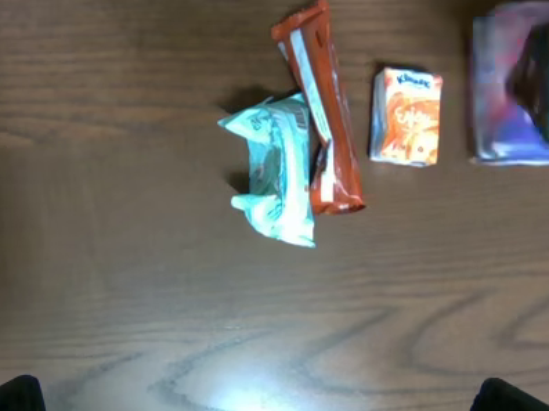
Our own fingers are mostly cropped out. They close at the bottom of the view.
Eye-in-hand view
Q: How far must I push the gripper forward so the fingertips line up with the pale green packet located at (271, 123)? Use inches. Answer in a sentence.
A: The approach depth from the fingertips to the pale green packet located at (271, 123) is about 10.6 in.
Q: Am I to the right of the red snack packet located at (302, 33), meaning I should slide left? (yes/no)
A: No.
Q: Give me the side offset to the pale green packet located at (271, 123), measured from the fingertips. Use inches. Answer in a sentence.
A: The arm's lateral step to align the jaws with the pale green packet located at (271, 123) is 0.5 in to the right.
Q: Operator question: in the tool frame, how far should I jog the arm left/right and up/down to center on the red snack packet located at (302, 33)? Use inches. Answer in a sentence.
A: To line the gripper up with the red snack packet located at (302, 33) in its own frame, it should move 1.5 in to the right and 2.6 in up.
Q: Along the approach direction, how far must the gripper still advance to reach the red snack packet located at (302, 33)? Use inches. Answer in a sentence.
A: Depth-wise, along the approach, the red snack packet located at (302, 33) lies in front of the fingers by 13.0 in.
